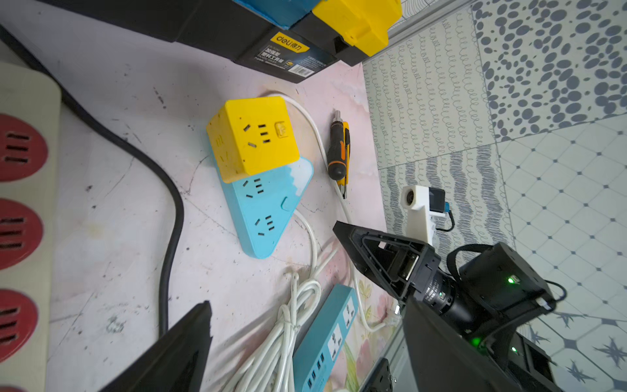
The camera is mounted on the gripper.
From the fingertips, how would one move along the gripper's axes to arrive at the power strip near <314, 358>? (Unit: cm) right by 0.7, down by 21.5 and forward by 9.6
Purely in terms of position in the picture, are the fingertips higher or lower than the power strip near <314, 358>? higher
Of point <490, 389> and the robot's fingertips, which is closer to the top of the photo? the robot's fingertips
